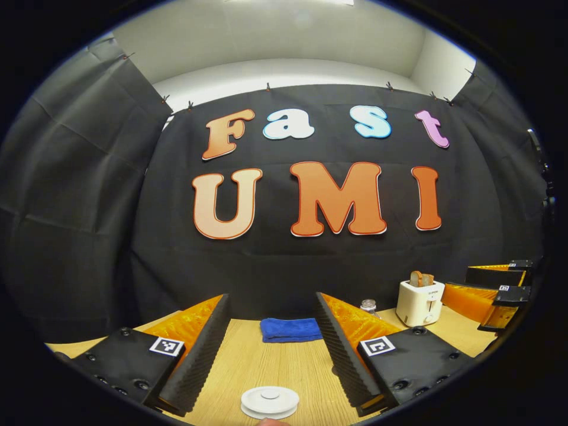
camera proximity the point at (125, 214) vs the point at (312, 92) = the point at (125, 214)
the point at (293, 90) camera depth = 88.8 centimetres
measured depth of the point at (302, 217) = 68.2 centimetres
distance between the point at (293, 90) and the point at (302, 217) = 85.7 centimetres
farthest of the point at (290, 321) and the point at (211, 209) = the point at (211, 209)
